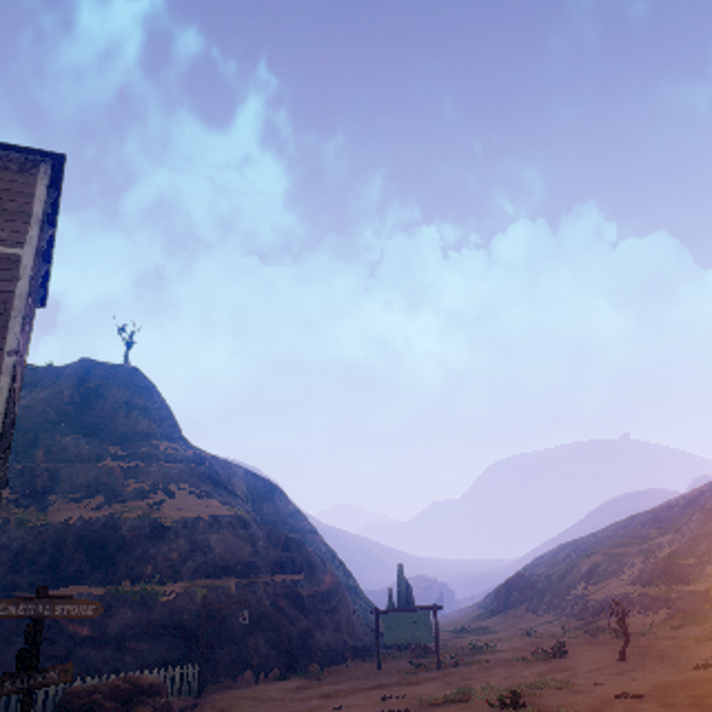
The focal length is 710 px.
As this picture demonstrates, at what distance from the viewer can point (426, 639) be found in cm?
3009

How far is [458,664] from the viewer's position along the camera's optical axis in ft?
96.1

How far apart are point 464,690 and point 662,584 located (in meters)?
24.2

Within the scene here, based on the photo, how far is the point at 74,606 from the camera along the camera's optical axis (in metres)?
13.0

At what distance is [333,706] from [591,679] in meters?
7.34

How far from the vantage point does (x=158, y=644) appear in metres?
29.3

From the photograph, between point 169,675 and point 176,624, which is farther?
point 176,624

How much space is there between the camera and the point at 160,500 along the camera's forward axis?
4129 centimetres

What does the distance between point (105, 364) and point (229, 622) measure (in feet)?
113

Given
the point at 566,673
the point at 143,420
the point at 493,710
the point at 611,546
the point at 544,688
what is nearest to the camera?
the point at 493,710

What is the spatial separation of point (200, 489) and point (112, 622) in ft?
51.7

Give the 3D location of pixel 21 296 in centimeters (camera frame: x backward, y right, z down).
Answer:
(-1388, -594, -124)

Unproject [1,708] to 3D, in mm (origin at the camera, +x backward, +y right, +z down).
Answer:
(-24717, -10155, 10075)

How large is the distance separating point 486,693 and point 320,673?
11.9 m

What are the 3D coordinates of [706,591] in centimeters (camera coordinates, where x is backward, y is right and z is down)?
(-3545, 1767, 1151)

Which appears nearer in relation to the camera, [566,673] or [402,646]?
[566,673]

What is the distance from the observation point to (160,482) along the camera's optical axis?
44.6 meters

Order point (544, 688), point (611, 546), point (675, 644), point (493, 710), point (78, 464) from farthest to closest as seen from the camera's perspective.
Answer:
point (611, 546), point (78, 464), point (675, 644), point (544, 688), point (493, 710)

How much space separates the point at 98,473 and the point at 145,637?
1713 cm

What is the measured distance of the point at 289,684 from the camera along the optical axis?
27302 millimetres

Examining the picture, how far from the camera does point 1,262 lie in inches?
548

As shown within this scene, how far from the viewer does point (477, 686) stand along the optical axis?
74.8 feet

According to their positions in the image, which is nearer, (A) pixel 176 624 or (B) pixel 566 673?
(B) pixel 566 673
